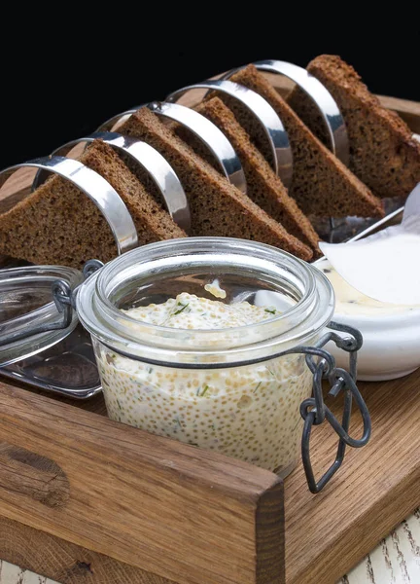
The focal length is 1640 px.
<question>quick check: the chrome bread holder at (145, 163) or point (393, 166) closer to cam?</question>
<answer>the chrome bread holder at (145, 163)</answer>
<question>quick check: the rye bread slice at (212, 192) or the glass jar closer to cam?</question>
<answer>the glass jar</answer>
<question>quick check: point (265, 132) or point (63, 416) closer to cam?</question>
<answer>point (63, 416)</answer>
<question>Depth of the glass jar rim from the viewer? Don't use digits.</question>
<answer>sixty-five centimetres</answer>
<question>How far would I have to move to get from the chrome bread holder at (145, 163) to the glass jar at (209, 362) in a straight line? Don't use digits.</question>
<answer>twenty centimetres</answer>
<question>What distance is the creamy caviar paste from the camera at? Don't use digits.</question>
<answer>fifty-eight centimetres</answer>
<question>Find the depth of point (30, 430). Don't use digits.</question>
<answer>fifty-nine centimetres</answer>
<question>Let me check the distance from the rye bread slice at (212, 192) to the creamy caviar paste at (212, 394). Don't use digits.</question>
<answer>twenty-one centimetres</answer>
